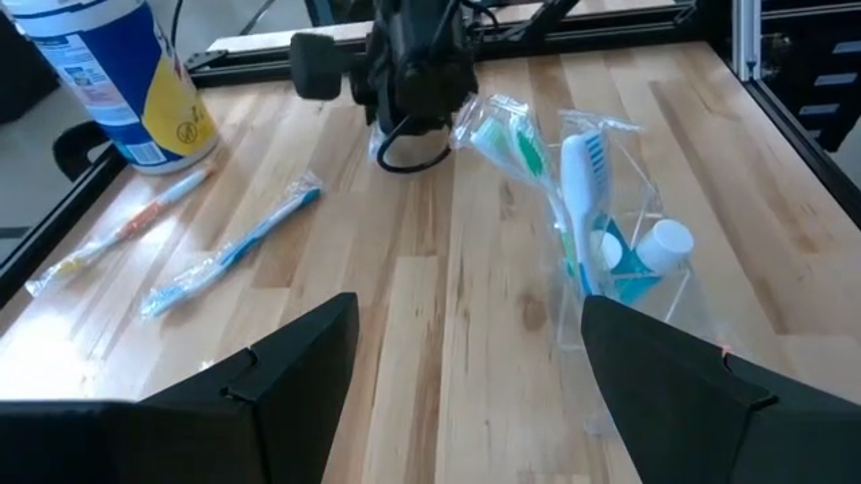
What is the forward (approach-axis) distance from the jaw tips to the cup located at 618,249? 126 millimetres
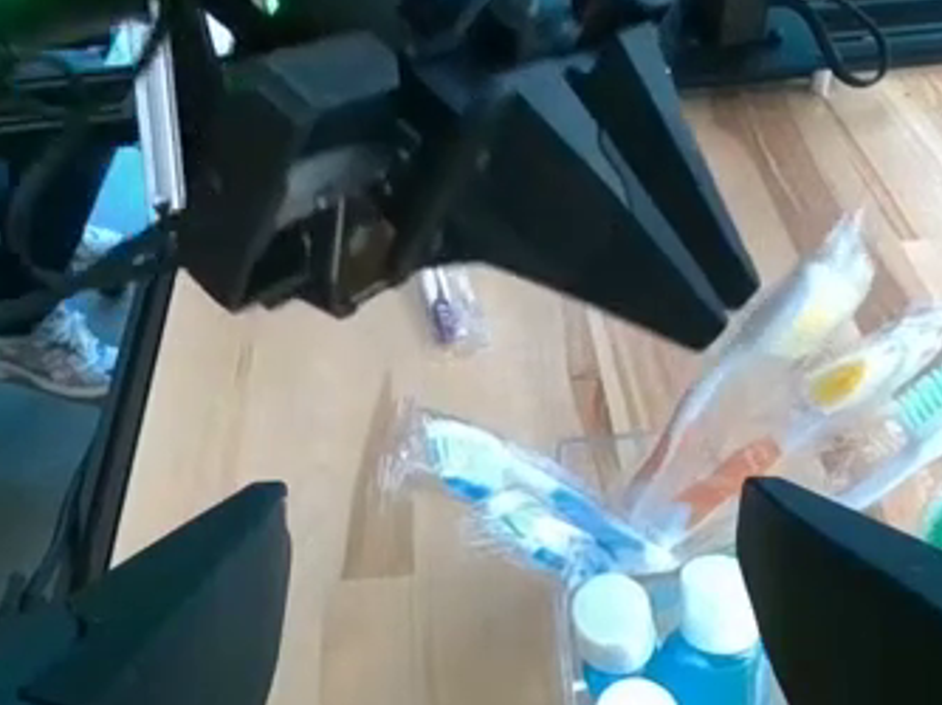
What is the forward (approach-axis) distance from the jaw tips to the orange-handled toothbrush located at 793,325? 136 millimetres
